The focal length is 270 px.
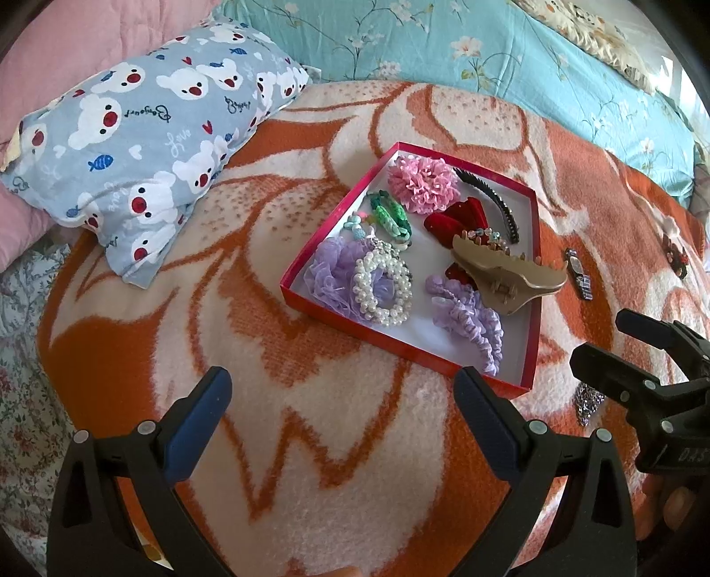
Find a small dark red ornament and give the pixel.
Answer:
(675, 255)

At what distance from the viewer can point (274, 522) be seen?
12.2cm

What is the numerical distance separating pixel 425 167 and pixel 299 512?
1.130 ft

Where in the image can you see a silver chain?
(588, 402)

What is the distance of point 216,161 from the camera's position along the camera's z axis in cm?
32.4

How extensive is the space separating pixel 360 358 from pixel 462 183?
270 millimetres

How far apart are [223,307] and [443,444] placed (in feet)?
0.68

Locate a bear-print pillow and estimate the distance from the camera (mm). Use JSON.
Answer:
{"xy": [147, 147], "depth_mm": 217}

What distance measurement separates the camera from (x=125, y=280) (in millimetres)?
245

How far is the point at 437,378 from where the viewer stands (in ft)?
0.62

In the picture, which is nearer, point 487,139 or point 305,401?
point 305,401

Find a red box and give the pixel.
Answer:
[296, 294]

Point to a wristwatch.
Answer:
(579,273)

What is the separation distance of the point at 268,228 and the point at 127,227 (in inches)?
6.75

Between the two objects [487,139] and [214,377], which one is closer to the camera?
[214,377]

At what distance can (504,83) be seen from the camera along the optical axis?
363 millimetres

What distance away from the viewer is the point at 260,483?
0.459 ft

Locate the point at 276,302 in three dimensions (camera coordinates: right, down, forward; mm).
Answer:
(-56, 9, 231)

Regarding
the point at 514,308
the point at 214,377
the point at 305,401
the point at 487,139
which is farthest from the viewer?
the point at 487,139

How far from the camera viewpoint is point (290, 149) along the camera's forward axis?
15.02 inches

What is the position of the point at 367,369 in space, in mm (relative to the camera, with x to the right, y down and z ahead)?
(19, 56, 195)

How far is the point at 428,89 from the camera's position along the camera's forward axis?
0.41 m
